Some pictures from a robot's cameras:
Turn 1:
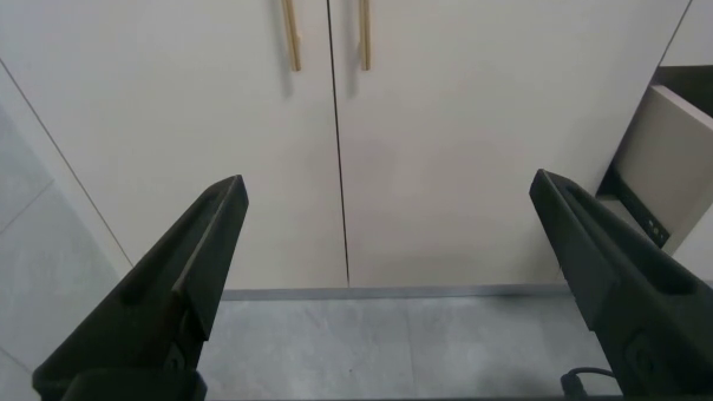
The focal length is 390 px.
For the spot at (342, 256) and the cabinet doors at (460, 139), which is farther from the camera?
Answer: The farther one is the spot at (342, 256).
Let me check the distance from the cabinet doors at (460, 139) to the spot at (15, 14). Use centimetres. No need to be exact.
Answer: 54cm or so.
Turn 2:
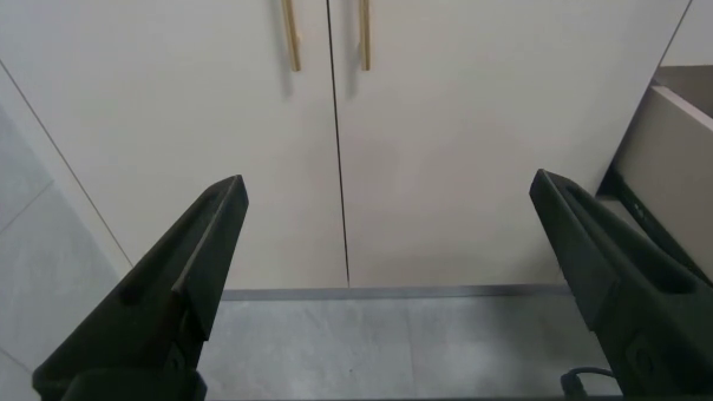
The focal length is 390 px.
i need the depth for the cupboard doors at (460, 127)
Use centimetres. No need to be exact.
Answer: 51cm or so.
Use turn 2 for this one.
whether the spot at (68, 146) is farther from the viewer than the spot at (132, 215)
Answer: no
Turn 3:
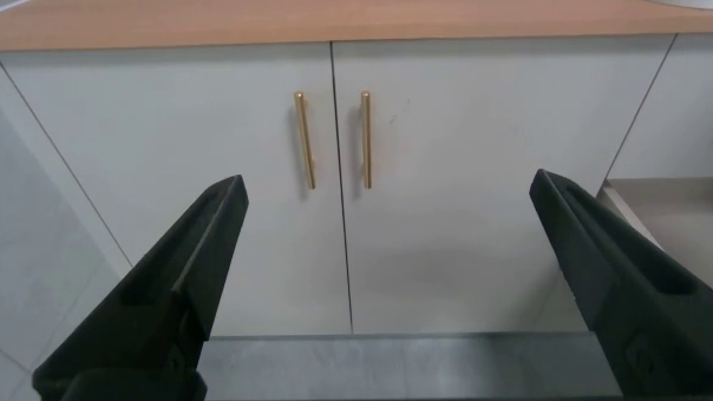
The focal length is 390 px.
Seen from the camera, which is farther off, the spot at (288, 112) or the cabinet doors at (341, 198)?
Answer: The cabinet doors at (341, 198) sits farther back.
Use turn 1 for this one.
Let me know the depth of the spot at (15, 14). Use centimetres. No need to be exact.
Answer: The spot at (15, 14) sits about 43cm away.
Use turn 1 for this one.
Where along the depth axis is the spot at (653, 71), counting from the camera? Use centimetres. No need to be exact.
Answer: Roughly 46cm.
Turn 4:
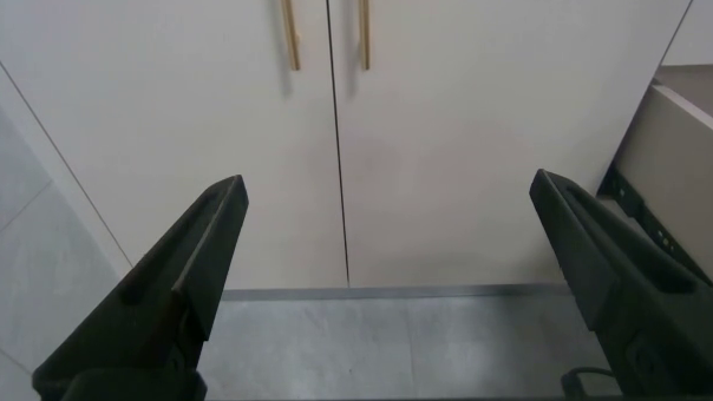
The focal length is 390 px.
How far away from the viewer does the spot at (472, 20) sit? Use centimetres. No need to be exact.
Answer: It's roughly 42cm from the lens.
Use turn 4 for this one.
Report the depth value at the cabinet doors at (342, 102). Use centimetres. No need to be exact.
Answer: Roughly 48cm from the viewpoint.
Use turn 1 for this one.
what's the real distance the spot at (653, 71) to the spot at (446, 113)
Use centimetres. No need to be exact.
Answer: My estimate is 25cm.
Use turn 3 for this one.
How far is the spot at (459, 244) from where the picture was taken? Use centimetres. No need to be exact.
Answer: 65cm, roughly.
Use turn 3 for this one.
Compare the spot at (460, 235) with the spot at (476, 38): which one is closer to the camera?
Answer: Pretty sure it's the spot at (476, 38).
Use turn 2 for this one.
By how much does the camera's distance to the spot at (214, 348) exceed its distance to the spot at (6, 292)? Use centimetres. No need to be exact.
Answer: The gap is 26cm.
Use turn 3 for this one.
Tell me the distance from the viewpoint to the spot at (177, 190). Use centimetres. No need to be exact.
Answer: The depth is 58cm.
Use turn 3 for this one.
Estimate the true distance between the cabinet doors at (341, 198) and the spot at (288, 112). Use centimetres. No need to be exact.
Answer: Approximately 16cm.
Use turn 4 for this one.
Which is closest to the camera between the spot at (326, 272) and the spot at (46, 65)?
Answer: The spot at (46, 65) is closer.
